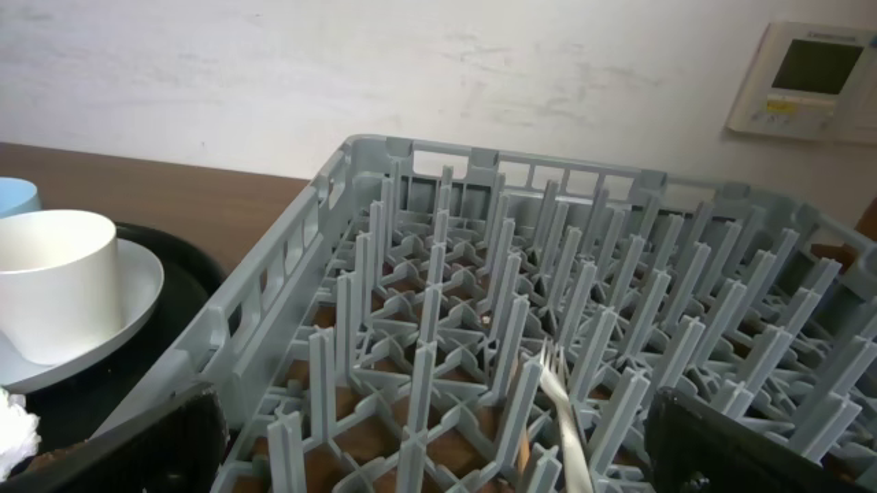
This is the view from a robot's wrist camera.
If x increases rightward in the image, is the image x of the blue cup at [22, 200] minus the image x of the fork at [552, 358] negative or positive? negative
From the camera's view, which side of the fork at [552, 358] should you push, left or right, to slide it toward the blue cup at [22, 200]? right
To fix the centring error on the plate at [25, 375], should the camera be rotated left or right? left
